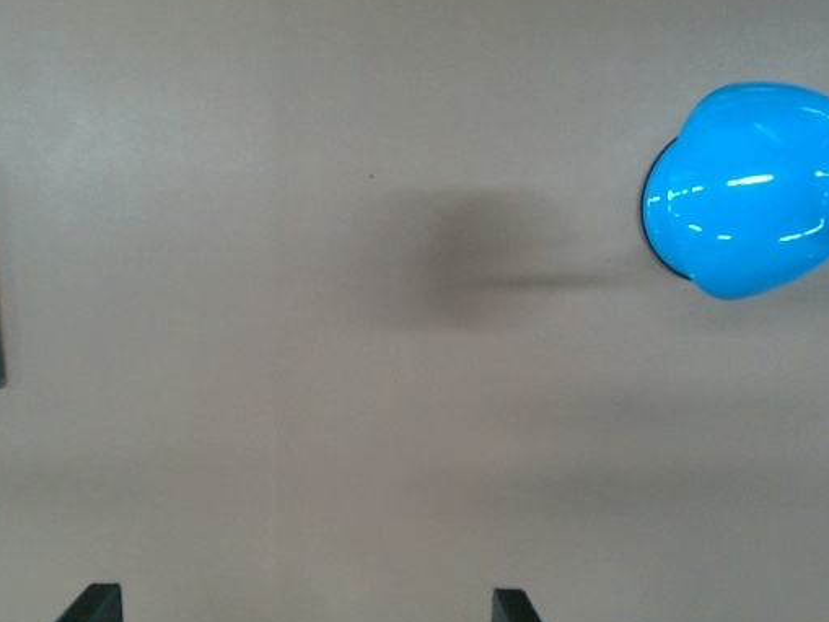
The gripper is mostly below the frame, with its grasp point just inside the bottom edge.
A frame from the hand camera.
Is 200 millimeters more than the distance from the fingertips to the blue lamp? True or false?

false

